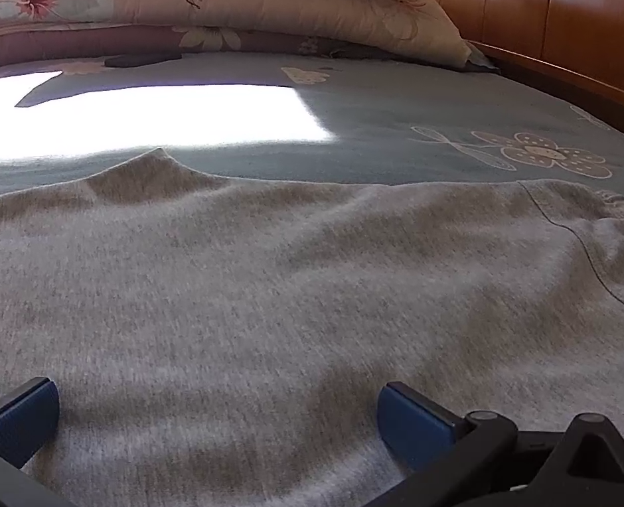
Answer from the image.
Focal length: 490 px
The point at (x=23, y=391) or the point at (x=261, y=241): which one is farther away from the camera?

The point at (x=261, y=241)

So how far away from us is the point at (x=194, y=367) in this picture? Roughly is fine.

16 centimetres

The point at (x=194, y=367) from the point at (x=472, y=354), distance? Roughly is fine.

10 centimetres

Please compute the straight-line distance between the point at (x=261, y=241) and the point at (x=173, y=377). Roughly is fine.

10 centimetres

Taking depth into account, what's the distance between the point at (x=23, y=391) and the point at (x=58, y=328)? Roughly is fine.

7 centimetres

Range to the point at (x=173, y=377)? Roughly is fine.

15 centimetres

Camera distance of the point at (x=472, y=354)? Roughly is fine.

18 centimetres

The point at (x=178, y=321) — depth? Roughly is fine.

18 centimetres

